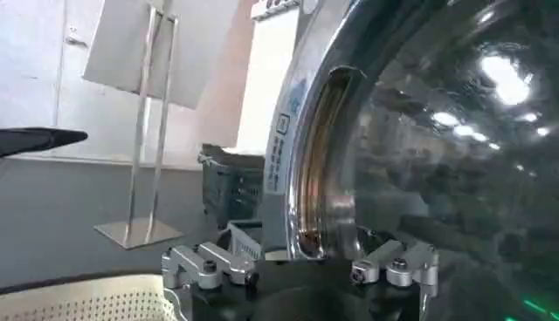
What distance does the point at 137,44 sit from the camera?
4.955 ft

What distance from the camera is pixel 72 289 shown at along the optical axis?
0.569 meters

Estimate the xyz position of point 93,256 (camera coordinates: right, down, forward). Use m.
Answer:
(-0.729, 0.349, 1.103)

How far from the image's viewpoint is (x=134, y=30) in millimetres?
1483

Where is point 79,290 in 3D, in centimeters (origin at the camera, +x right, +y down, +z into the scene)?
(-40.9, 24.8, 57.4)

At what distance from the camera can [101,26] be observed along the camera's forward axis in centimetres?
135.1

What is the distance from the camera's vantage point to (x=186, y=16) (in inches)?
67.23

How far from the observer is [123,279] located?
612 millimetres

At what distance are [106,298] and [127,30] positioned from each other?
4.443ft

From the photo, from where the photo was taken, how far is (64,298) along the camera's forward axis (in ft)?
1.839

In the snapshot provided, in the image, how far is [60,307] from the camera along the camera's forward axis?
1.829ft

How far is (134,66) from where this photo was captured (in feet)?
5.008

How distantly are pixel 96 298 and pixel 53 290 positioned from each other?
76 mm

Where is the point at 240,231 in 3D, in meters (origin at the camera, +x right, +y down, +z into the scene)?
(-0.137, 0.211, 0.935)
